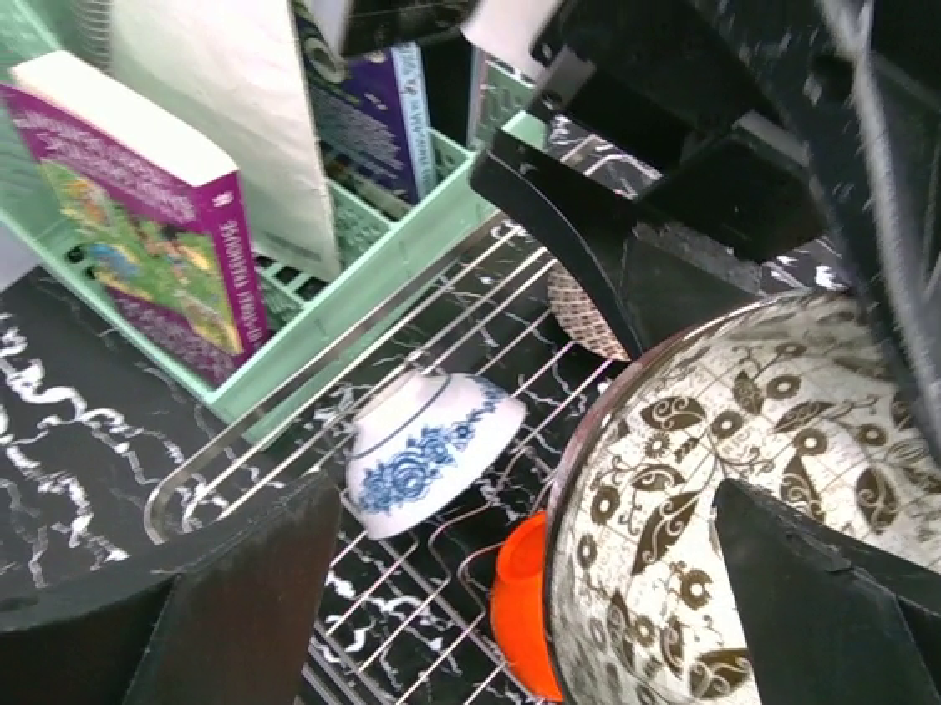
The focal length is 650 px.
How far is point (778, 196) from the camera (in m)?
0.184
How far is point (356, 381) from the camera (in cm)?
48.6
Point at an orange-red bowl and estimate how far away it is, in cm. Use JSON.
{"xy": [518, 627], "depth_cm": 33.2}
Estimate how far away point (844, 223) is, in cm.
12.2
